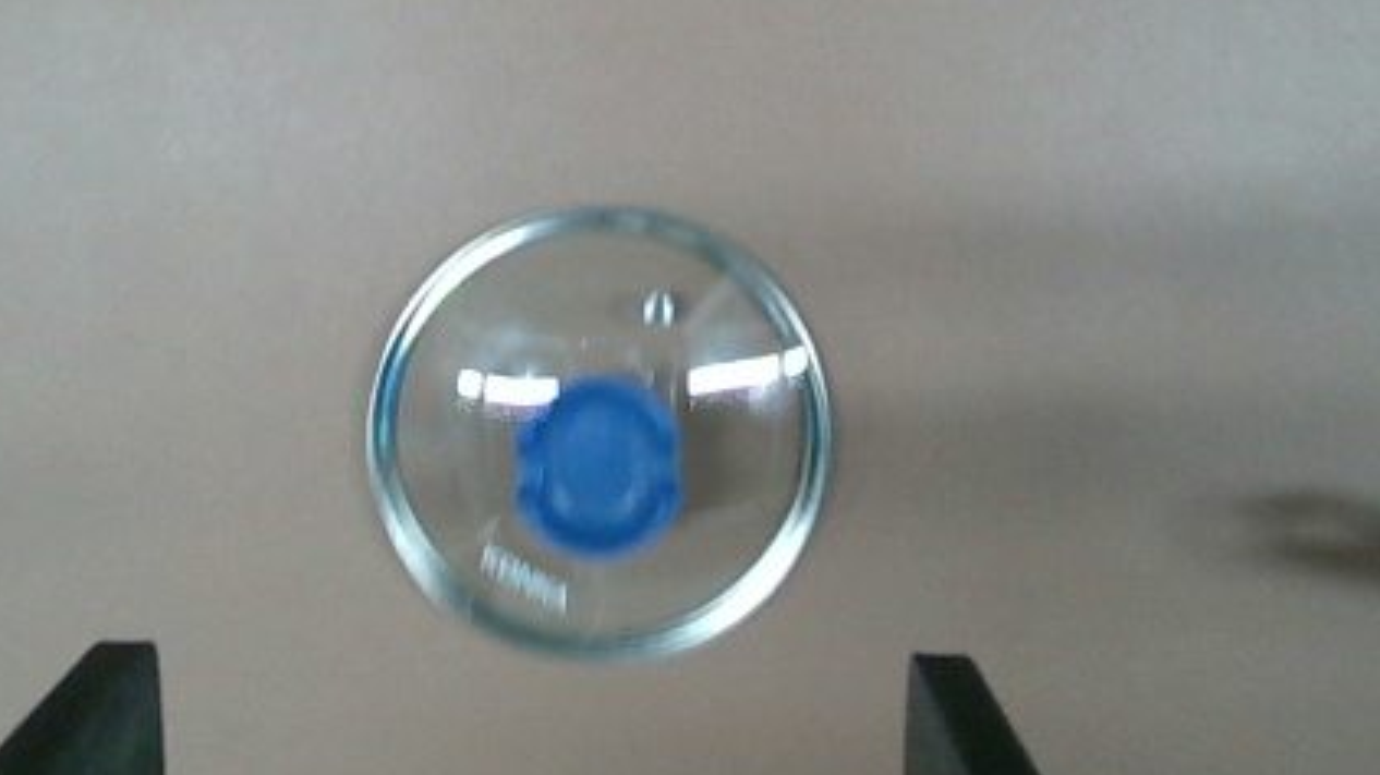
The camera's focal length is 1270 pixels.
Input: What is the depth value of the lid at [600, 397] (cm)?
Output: 43
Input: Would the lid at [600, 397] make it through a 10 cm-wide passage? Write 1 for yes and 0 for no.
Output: 0
